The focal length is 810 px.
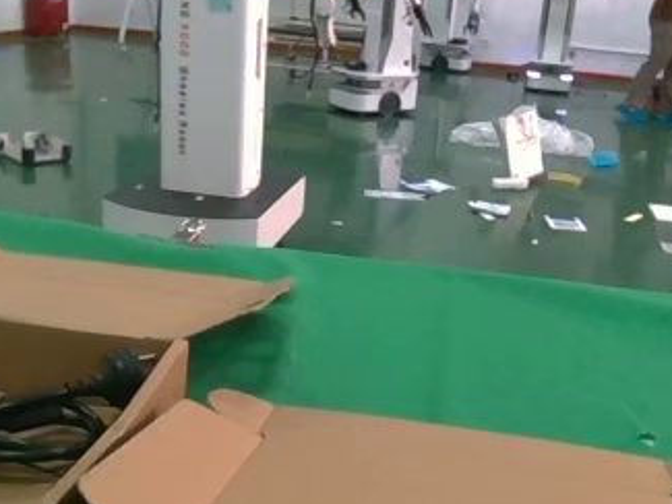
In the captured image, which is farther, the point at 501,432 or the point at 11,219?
the point at 11,219

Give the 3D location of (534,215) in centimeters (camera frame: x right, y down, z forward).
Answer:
(91.5, -16.6, 371.2)

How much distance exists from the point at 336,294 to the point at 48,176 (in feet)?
10.97

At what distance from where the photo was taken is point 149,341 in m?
0.49

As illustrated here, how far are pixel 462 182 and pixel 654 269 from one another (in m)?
1.26

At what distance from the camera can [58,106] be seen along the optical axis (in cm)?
518.3

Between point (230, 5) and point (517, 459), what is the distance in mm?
2228

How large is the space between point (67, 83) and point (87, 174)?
234.1 cm

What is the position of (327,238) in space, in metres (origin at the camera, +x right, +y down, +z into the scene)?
(-0.031, -0.052, 3.230)

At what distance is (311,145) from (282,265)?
4.00 meters

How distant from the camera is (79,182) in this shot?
3.68 metres

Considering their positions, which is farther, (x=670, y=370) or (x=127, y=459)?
(x=670, y=370)

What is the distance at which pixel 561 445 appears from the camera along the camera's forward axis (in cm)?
48.7

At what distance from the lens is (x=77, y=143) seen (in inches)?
172.60

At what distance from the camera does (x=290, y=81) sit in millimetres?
6175

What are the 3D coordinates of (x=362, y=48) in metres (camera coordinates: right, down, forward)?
(0.193, -1.431, 5.735)

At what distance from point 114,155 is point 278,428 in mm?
3931

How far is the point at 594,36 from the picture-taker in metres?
6.69

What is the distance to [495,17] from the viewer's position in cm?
670.5

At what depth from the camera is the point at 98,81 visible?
606.7cm

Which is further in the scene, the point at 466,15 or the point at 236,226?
the point at 466,15

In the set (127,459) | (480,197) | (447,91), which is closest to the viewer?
(127,459)

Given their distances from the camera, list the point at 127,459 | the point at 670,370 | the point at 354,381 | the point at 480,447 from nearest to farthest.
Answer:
1. the point at 127,459
2. the point at 480,447
3. the point at 354,381
4. the point at 670,370
